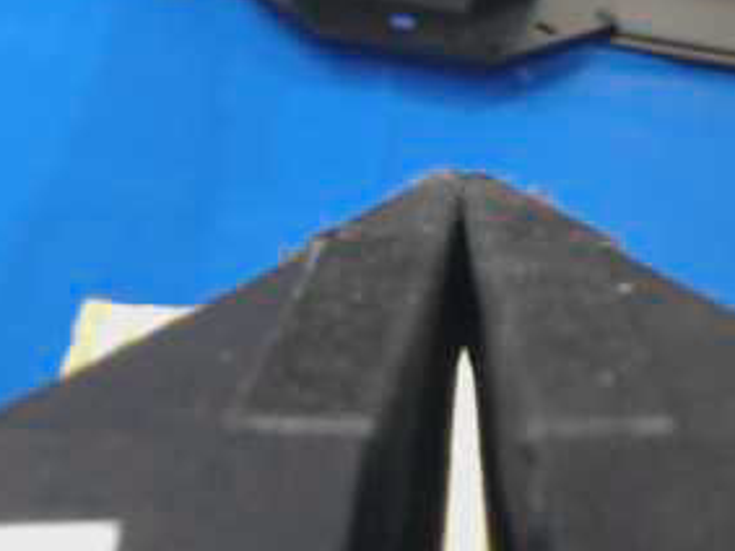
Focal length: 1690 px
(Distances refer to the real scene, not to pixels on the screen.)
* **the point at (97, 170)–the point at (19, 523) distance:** 57.8 centimeters
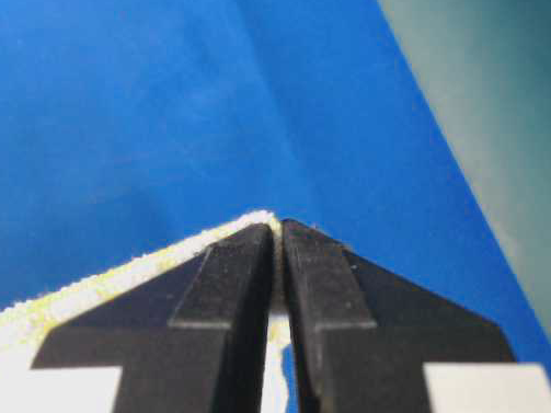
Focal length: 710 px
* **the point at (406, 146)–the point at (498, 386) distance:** 27.2 centimeters
